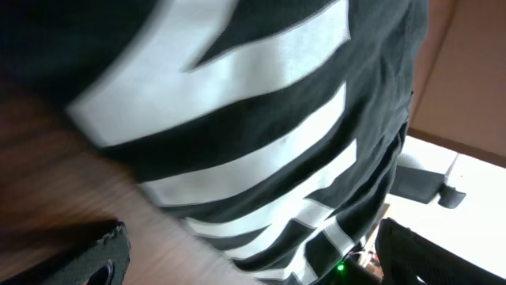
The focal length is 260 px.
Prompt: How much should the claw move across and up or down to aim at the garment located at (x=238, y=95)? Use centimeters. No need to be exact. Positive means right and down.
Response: (0, -5)

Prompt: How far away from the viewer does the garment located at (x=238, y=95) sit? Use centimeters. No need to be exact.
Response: 7

